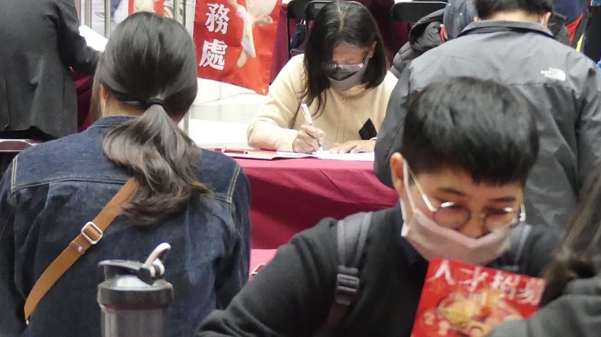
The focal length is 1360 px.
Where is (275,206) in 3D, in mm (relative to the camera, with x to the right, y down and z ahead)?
(-85, 131, 4682)

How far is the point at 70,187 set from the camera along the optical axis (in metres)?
2.71

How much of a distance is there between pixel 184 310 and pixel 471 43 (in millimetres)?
1432

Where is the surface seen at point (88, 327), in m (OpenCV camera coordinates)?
(-0.42, 0.31, 2.69)

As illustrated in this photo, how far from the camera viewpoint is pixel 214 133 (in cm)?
1029

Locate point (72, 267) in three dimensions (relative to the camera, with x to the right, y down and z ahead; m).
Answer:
(-0.45, 0.20, 2.69)

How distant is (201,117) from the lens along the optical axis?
11.3 m

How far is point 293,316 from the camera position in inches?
79.6

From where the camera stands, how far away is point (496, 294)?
177 centimetres

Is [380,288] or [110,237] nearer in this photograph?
[380,288]

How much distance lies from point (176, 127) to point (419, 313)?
1.12 m

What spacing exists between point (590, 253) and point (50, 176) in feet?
4.57

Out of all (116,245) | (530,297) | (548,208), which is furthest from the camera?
(548,208)

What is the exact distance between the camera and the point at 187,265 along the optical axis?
2.71 metres

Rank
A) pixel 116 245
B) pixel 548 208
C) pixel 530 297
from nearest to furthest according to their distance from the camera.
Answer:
pixel 530 297, pixel 116 245, pixel 548 208

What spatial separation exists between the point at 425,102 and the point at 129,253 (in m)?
0.88

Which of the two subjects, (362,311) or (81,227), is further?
(81,227)

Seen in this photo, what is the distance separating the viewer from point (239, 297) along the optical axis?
2.07m

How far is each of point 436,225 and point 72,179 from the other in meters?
0.98

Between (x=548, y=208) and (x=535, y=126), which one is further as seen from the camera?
(x=548, y=208)

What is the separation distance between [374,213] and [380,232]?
0.06 meters

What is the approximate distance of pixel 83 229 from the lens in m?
2.67

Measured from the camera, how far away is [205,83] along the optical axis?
1214cm
